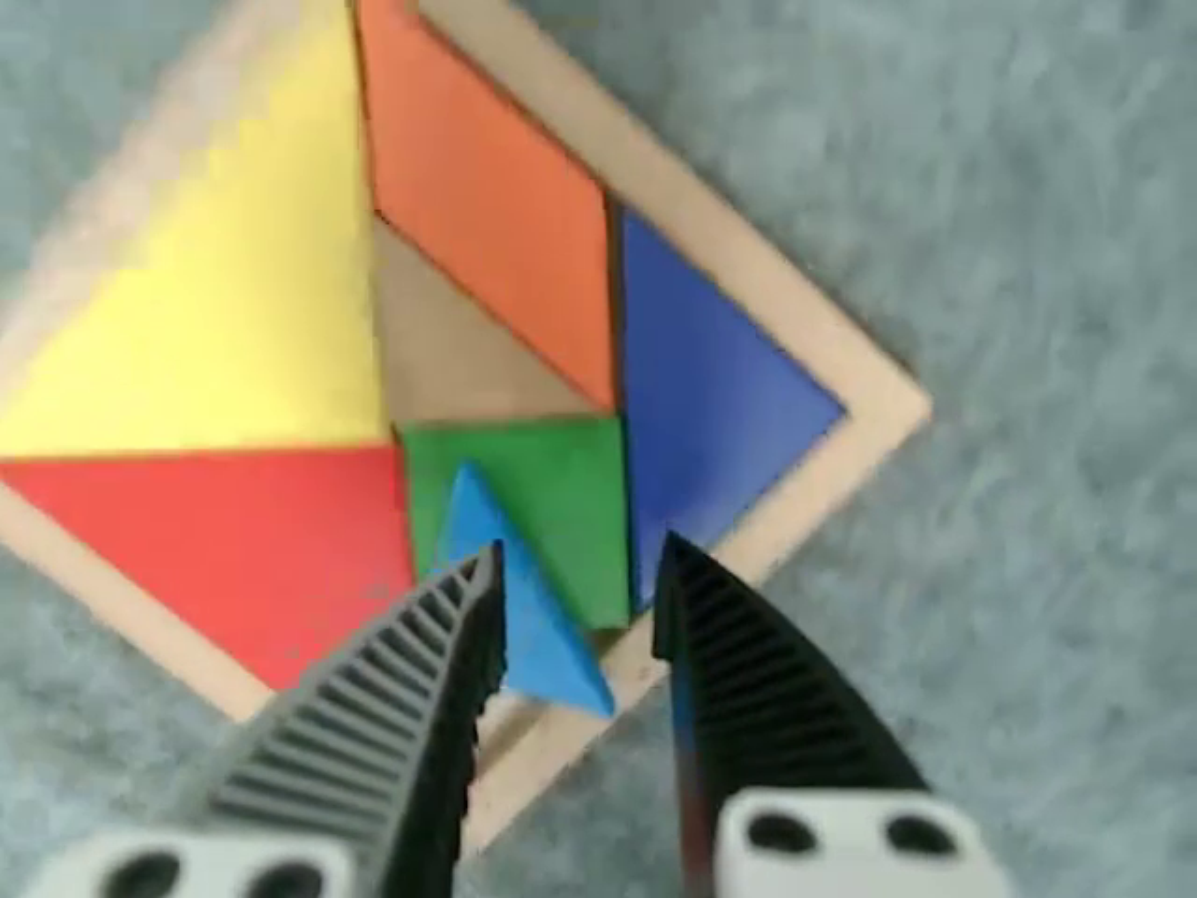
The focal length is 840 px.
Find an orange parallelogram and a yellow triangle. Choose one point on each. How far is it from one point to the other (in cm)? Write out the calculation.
Orange parallelogram: pixel (487, 188), depth ≈ 13.2 cm
Yellow triangle: pixel (227, 318), depth ≈ 13.9 cm
Gap in the image plane ≈ 4.8 cm
Depth gap = 13.9 - 13.2 = 0.7 cm
Distance = √(gap in the image plane² + depth gap²) = √(4.8² + 0.7²) = 4.9 cm
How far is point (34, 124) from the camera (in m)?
0.135
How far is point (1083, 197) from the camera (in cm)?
12.9
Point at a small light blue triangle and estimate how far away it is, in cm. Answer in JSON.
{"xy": [522, 627], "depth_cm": 14.7}
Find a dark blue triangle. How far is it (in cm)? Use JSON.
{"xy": [713, 393], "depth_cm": 13.8}
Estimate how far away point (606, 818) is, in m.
0.158
